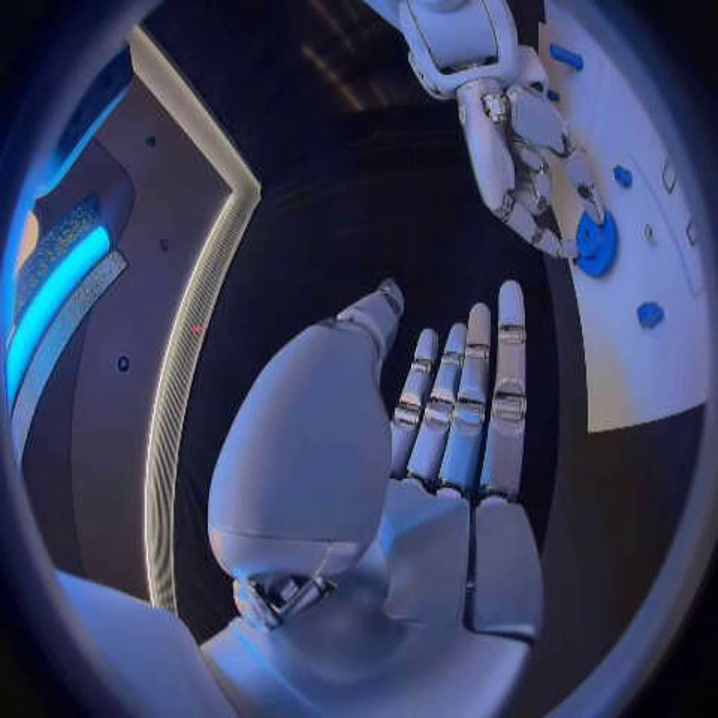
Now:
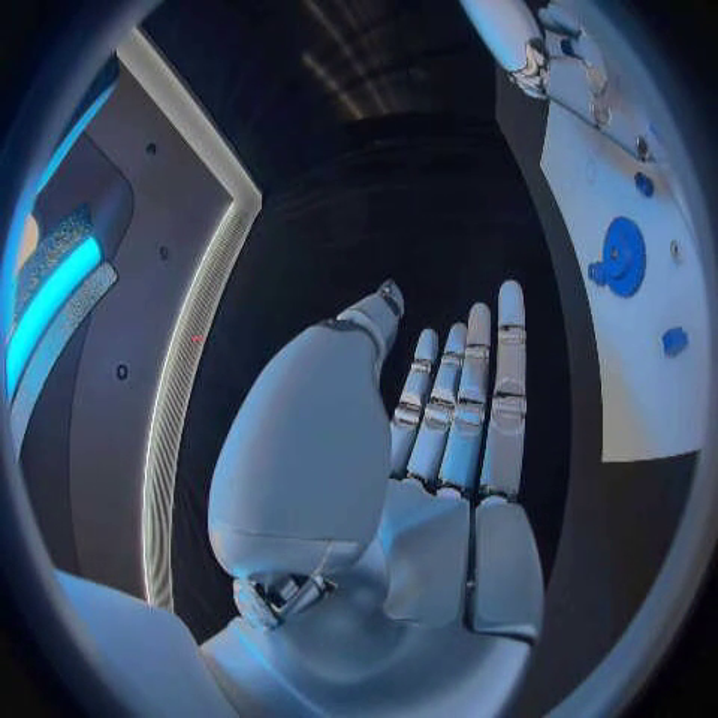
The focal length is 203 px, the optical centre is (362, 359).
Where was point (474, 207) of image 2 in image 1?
[472, 202]
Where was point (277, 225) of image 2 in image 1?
[277, 217]
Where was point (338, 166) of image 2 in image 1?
[338, 159]
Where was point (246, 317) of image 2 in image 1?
[246, 309]
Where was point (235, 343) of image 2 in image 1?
[235, 334]
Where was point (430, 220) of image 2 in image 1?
[428, 214]
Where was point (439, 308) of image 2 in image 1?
[437, 305]
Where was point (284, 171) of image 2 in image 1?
[284, 163]
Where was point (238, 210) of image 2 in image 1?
[237, 201]
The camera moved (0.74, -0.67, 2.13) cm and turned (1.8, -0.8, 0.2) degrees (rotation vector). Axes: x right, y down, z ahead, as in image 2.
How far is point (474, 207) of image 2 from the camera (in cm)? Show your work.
Same point in image 1: (472, 202)
Lens distortion: too large to triangulate
Depth by eye ≈ 67.0 cm
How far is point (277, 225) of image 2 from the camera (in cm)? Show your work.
Same point in image 1: (277, 217)
Lens distortion: too large to triangulate
Depth by eye ≈ 114.1 cm
